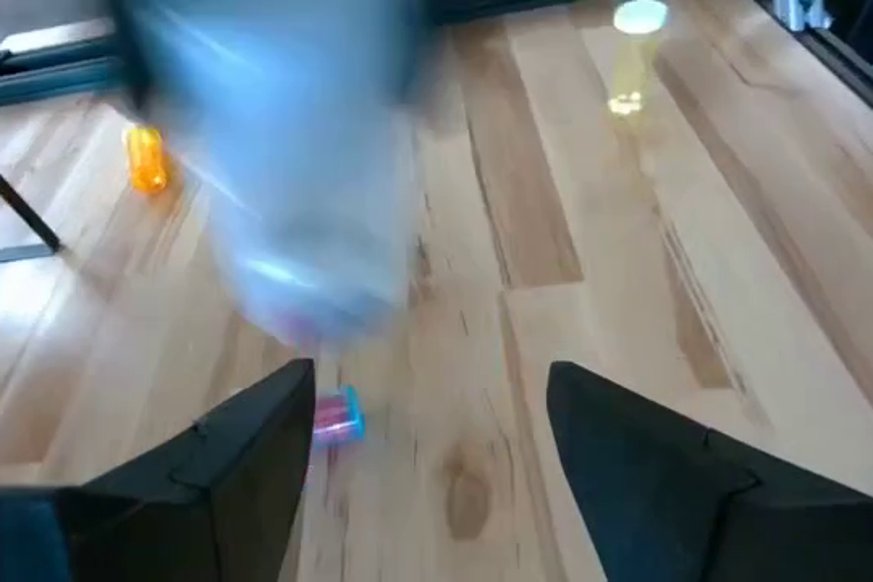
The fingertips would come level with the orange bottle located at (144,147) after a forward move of 29.9 cm.
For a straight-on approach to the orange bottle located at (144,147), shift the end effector 19.5 cm to the left and 2.7 cm up.
